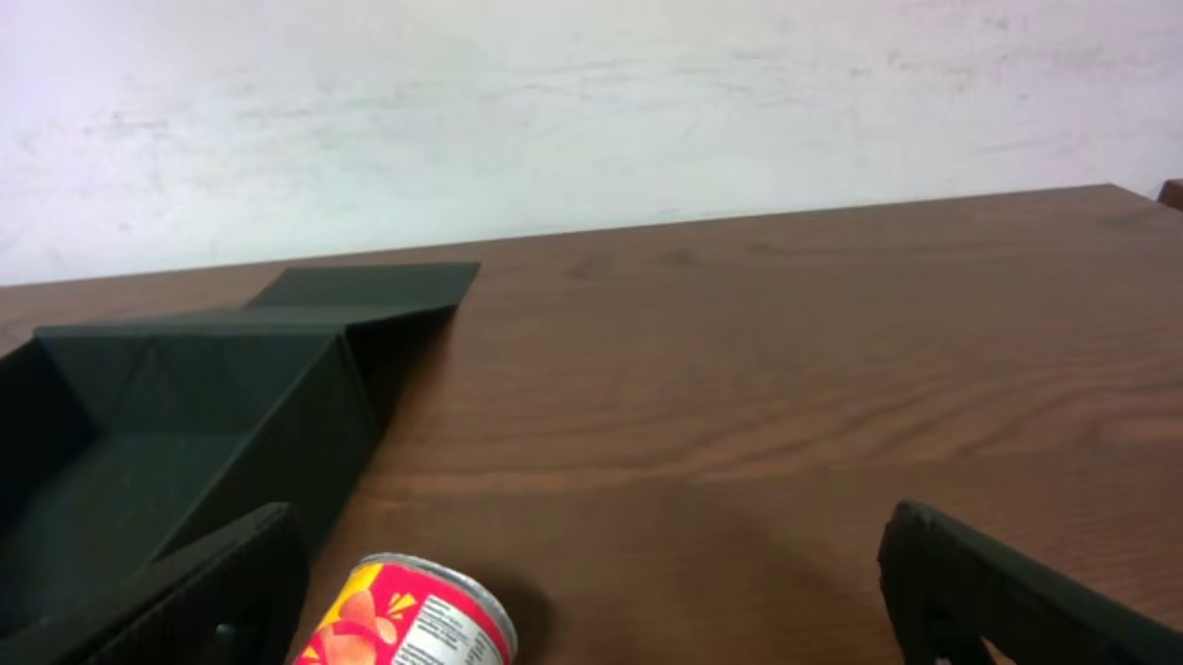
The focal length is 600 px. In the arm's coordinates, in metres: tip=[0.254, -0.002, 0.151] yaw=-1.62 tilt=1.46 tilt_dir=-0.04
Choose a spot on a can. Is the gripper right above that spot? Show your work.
Can: at (413, 616)
Where the gripper would land: below the image
Gap right in the image ≈ -0.066 m
Gap up in the image ≈ 0.053 m
Image right, in the arm's axes = (cos(yaw), sin(yaw)) = (cos(-1.62), sin(-1.62)) = (-0.049, -0.999)
Image up, in the arm's axes = (-sin(yaw), cos(yaw)) = (0.999, -0.049)
Move = gap right × image right + gap up × image up = -0.066 × (-0.049, -0.999) + 0.053 × (0.999, -0.049) = (0.056, 0.063) m
Goal = tip + move = (0.254, -0.002) + (0.056, 0.063) = (0.310, 0.061) m
Distance to move = √(0.056² + 0.063²) = 0.084 m
Lined up (within 0.02 m)? 0.084 ≥ 0.02, so no
